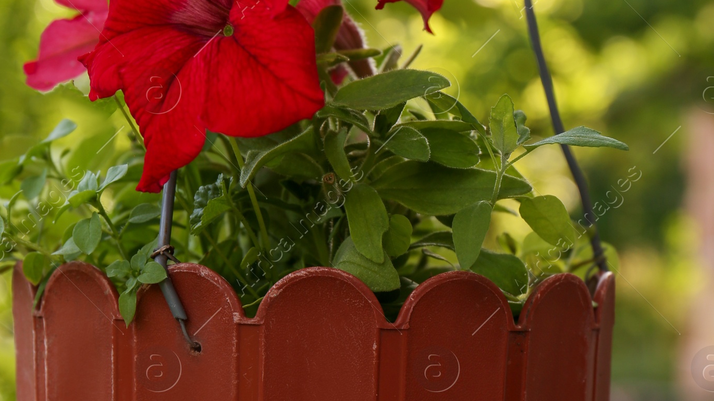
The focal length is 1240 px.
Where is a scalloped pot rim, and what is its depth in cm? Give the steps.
Location: (349, 281)
Edges: (14, 271), (599, 296)
Apparent size = sqrt((599 - 14)**2 + (296 - 271)**2) = 586 px
True size ~ 19.2 cm
Distance = focal length * true size / apparent size = 1240 * 19.2 / 586 = 40.6 cm
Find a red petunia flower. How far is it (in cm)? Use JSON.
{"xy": [209, 39], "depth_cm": 41.4}
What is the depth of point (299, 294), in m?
0.403
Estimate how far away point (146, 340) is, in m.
0.416
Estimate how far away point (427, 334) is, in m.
0.407
